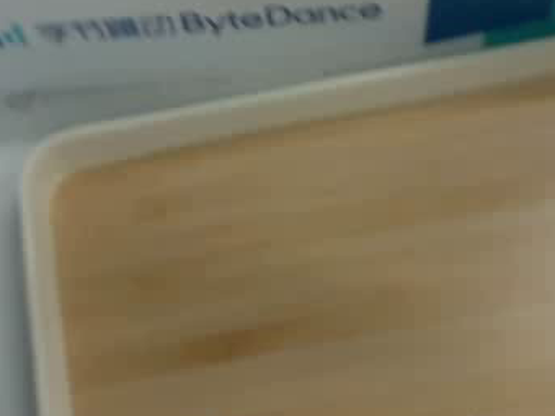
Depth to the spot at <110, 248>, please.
381 millimeters.
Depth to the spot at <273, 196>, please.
385 millimeters.
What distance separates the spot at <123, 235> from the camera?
382 millimeters.
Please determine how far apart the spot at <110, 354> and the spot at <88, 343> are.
9 millimeters.
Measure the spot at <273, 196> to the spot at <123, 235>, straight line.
60 millimeters.
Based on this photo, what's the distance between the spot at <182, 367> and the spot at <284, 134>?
102 millimeters.
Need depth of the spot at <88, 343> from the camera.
366 millimeters.
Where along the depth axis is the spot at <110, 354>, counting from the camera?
364 millimeters.
